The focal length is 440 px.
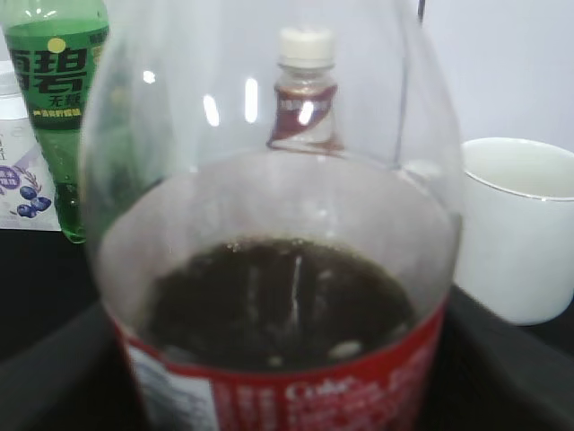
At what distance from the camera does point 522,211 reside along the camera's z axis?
243 mm

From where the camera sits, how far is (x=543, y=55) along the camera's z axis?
38.8cm

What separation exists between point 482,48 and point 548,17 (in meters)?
0.054

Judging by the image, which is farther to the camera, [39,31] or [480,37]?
[480,37]

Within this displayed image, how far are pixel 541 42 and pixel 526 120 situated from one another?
0.235 ft

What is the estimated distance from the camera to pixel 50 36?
0.247 m

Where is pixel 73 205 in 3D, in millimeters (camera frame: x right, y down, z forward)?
(-150, 4, 308)

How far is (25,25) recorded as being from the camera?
24.3 cm

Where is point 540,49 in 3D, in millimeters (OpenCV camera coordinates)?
(218, -130, 385)

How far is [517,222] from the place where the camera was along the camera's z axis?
24.5cm

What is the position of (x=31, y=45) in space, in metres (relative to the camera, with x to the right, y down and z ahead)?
(-0.142, -0.085, 0.245)

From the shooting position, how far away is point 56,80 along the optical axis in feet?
0.835

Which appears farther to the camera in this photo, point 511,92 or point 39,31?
point 511,92

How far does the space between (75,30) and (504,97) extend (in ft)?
1.168

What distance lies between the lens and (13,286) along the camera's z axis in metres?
0.295

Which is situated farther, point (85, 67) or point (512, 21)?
point (512, 21)

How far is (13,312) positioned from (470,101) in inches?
15.78

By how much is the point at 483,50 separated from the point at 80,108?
0.328 m

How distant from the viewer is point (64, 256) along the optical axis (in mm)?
324

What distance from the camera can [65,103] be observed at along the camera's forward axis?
0.852 feet

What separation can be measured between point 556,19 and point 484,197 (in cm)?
21.9
